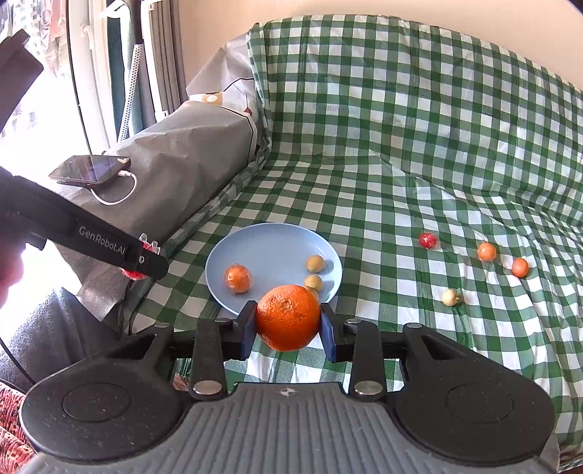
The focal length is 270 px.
**From this vantage point, how far off is the surface at (516, 229)? I need it in centimeters. Leave out the unit.**
48

**Find the distance between the surface at (462, 277) and the surface at (301, 241). I need it in centimeters. Leave out the unit.**
29

**Range to the surface at (258, 117)? I need it in centimeters. Leave out the unit.**
64

**From where this photo was taken, how far away is the surface at (151, 34)? I need it in centimeters. Leave out the unit.**
58

**Which sits closer to the camera, the surface at (301, 241) or the surface at (297, 73), in this frame?**
surface at (301, 241)

**How far off is the surface at (395, 93) from whoever took this picture? I need it in centimeters. Leave out the unit.**
57

**Give the depth of the surface at (462, 277) relative to the camera. I need it in centimeters. Leave out the unit.**
40

